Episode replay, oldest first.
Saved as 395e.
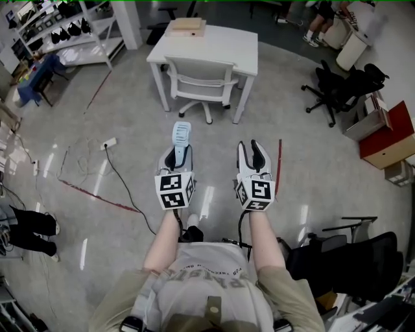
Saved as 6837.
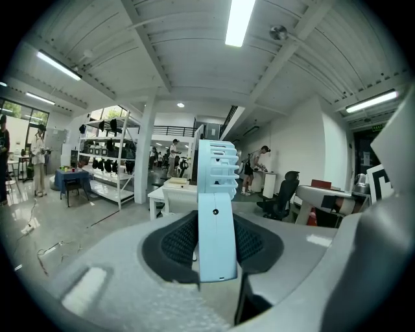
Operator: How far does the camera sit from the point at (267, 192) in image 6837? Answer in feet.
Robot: The camera is 7.8ft from the point at (267, 192) in image 6837.
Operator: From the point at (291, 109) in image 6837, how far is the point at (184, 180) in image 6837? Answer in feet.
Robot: ~10.5ft
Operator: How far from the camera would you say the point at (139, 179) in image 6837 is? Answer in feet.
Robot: Roughly 6.2ft.
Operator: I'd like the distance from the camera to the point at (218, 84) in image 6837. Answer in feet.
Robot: Estimated at 6.0ft.
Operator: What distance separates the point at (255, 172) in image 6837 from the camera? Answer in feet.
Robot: It's roughly 10.1ft from the lens.
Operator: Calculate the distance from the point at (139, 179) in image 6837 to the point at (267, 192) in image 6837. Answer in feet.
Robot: Estimated: 10.6ft.
